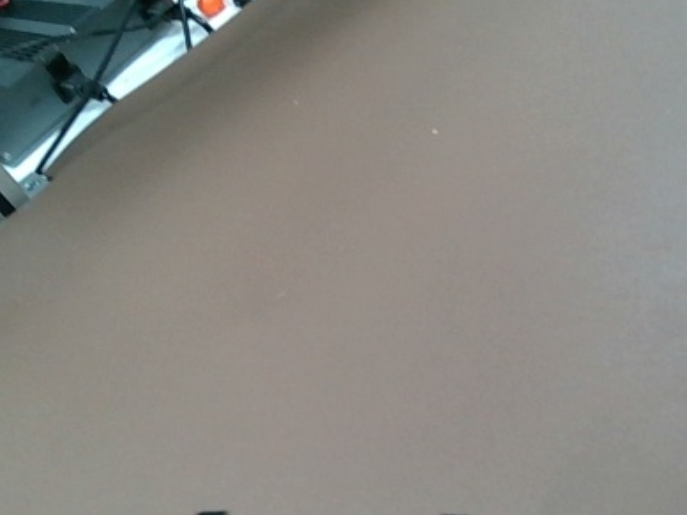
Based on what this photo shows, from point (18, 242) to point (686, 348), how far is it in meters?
0.474

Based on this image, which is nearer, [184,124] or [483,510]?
[483,510]

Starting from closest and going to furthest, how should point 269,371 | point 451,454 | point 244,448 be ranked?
point 451,454, point 244,448, point 269,371

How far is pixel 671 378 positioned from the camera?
311 mm

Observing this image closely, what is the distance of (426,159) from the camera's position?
46.7 centimetres

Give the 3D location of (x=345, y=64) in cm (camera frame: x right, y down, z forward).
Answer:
(0.2, -15.9, 57.6)

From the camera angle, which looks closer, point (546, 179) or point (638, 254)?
point (638, 254)

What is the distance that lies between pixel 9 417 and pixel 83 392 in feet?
0.165

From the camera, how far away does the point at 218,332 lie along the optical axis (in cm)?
41.9

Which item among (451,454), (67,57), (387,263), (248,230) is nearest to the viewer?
(451,454)

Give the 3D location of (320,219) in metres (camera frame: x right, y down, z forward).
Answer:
(-0.015, -0.025, 0.459)

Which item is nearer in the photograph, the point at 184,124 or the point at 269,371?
the point at 269,371

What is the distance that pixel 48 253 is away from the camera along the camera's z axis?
1.712 feet

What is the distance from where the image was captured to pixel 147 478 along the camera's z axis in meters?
0.364

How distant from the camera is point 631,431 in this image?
301 mm

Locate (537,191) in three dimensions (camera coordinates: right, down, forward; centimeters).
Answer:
(11.9, -4.0, 41.7)

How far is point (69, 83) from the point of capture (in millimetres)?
658

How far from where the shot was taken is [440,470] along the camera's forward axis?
1.042 feet

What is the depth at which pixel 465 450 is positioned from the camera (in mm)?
320

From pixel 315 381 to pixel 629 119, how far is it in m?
0.261

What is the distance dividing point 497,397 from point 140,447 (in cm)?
19.8

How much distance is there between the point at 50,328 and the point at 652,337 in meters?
0.377

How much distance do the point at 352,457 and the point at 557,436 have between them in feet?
0.329
